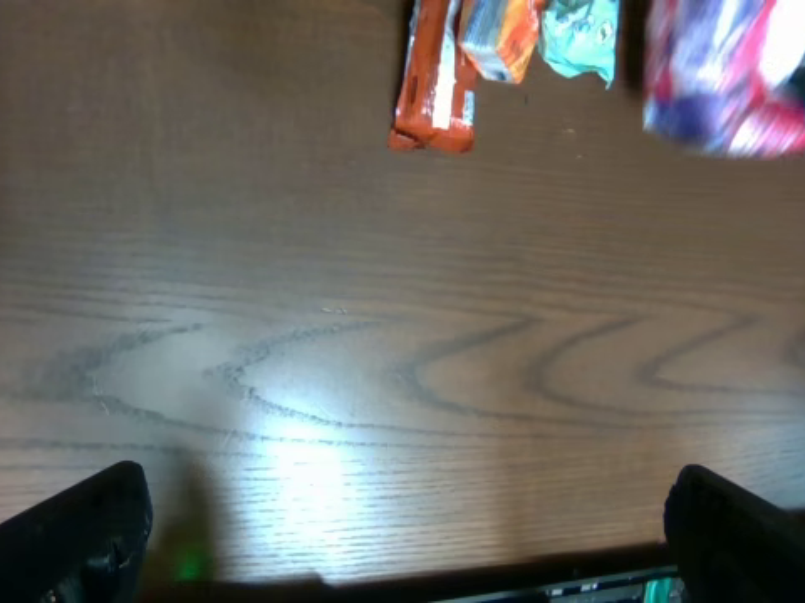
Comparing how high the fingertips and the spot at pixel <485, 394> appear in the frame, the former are lower.
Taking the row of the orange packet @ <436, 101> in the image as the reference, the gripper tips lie below it.
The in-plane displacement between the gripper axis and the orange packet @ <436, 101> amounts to 0.02 m to the right and 0.04 m up.
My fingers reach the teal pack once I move 0.10 m to the right, 0.07 m up and 0.26 m forward.
